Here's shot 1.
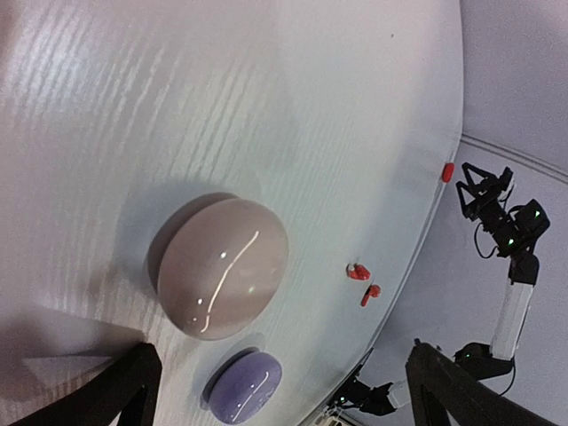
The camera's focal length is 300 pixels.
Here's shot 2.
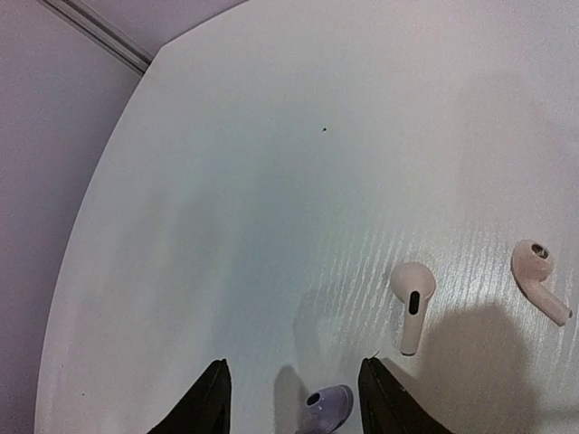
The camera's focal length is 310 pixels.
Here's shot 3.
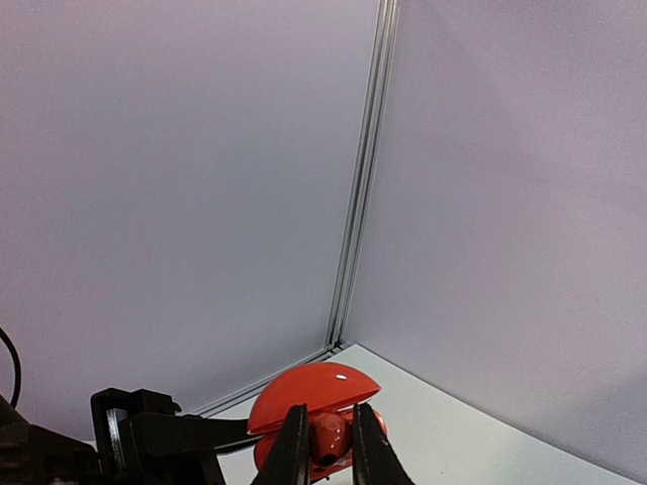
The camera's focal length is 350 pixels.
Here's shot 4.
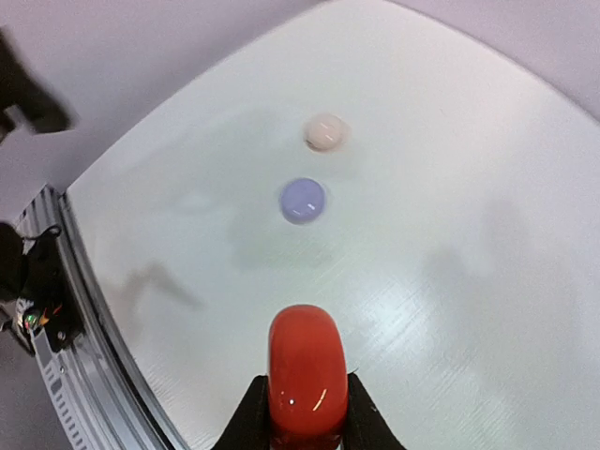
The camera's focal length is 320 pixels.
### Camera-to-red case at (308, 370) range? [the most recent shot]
~7.3 cm

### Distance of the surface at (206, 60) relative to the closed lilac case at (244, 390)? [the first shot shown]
~14.5 cm

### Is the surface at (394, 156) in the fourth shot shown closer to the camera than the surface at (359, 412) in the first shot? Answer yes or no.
yes

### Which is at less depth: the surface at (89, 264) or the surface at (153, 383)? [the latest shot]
the surface at (153, 383)

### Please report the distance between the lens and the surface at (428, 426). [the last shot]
~24.1 cm

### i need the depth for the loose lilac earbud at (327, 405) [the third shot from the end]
~10.1 cm

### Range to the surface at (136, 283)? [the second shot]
~20.8 cm

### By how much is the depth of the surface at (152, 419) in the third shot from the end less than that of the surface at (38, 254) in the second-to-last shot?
17.1 cm

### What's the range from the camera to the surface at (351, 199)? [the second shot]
~13.6 cm

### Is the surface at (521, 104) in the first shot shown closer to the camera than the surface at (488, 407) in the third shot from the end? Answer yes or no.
no

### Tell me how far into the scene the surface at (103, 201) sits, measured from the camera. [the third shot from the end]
~30.5 cm

